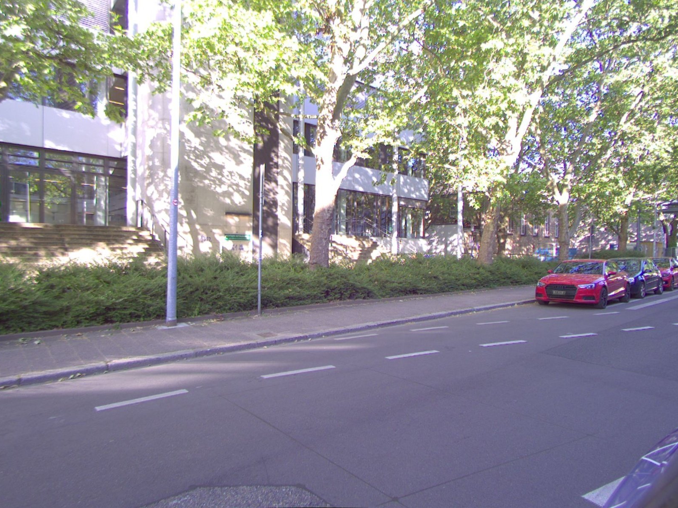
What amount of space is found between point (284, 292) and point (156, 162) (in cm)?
957

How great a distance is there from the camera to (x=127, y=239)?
1462cm

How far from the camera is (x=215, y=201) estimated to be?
17.1 m

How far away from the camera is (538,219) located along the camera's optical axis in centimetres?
4823

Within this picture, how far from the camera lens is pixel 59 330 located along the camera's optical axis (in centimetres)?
673

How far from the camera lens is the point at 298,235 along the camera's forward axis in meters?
20.9

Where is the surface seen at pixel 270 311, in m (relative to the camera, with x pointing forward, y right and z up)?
(9.53, -1.57, -1.26)

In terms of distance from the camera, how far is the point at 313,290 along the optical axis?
1054cm

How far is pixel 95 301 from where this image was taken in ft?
23.8

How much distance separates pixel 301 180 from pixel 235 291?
12.9m

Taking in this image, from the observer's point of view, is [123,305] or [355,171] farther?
[355,171]

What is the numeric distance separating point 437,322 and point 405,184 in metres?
24.7

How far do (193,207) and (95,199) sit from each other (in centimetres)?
646

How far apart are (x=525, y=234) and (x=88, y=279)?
53251 mm

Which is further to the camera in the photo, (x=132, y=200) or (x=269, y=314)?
(x=132, y=200)

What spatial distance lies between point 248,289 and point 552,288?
29.3 ft

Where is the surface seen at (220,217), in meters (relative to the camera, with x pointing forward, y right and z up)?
(17.32, -4.97, 1.46)

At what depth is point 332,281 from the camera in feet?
35.9

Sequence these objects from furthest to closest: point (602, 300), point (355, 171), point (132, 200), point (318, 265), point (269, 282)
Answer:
point (355, 171), point (132, 200), point (602, 300), point (318, 265), point (269, 282)

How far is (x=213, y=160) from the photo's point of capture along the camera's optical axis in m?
17.0

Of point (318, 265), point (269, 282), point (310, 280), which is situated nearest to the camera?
point (269, 282)

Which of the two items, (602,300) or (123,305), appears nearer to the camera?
(123,305)

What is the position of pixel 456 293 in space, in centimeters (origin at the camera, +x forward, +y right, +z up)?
(1447, 394, -128)
